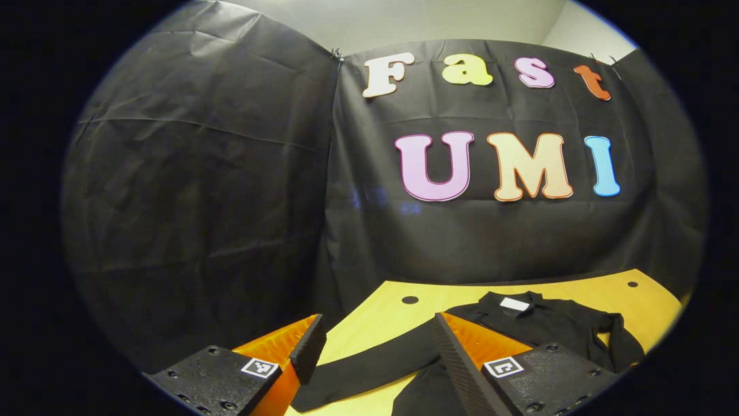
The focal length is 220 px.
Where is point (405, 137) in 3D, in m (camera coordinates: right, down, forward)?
(0.147, -0.332, 0.846)

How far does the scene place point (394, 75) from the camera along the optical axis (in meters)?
0.880

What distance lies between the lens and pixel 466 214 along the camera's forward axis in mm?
738

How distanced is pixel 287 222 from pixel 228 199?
0.831ft

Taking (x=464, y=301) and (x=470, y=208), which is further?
(x=470, y=208)

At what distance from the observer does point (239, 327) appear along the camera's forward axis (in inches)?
17.53

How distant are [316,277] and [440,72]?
1.146m

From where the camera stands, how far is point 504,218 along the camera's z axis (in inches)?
26.50

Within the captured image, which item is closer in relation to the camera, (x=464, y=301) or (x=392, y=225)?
(x=464, y=301)

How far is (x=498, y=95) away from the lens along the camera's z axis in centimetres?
65.6

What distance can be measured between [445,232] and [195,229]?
0.811m

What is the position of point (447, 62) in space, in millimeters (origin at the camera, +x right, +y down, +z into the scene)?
(349, -775, 743)

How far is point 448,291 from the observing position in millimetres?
615

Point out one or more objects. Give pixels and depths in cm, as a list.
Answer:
- outstretched sleeve (361, 373): 28.2 cm

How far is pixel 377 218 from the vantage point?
0.904 metres

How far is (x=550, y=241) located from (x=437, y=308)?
51.5 cm

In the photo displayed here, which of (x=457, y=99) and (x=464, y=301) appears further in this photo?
(x=457, y=99)

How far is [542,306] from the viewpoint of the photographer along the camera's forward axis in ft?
1.239
